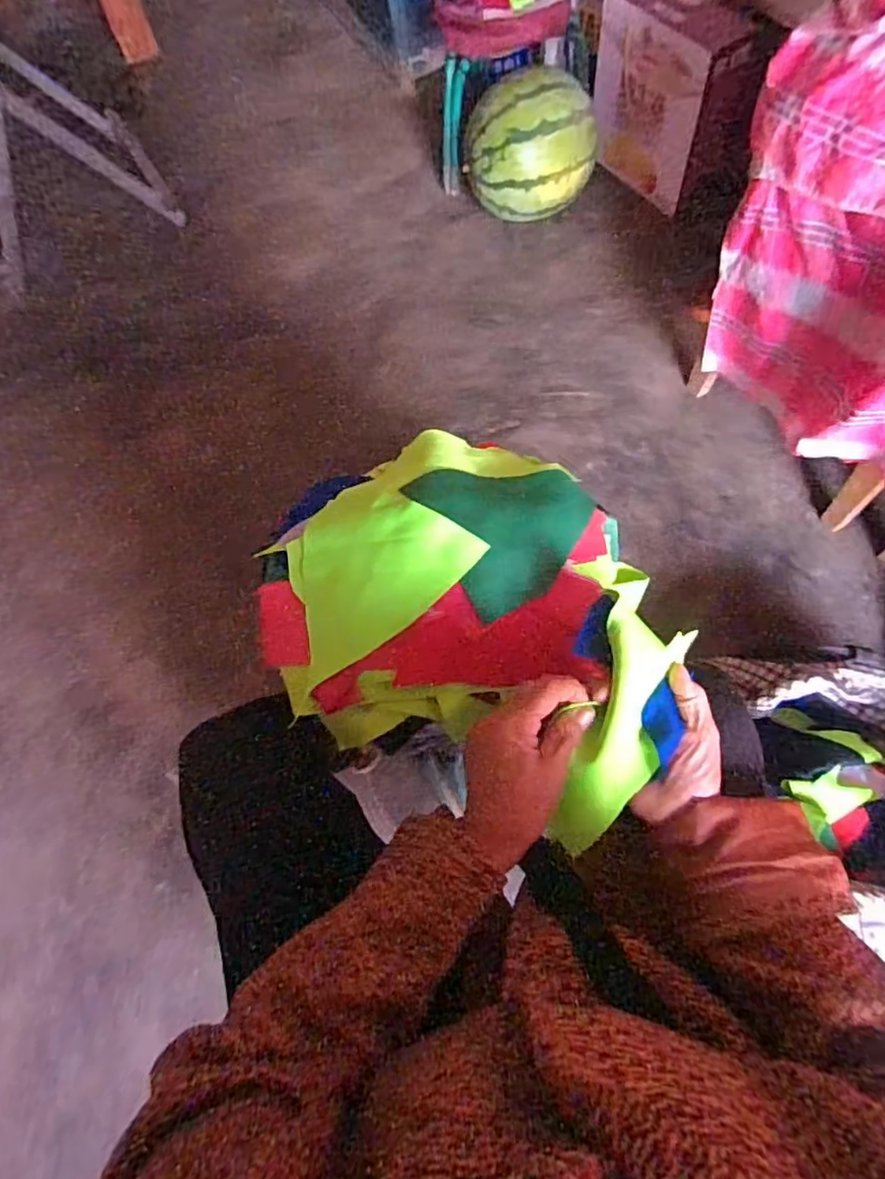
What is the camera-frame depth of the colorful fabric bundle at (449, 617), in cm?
54.2
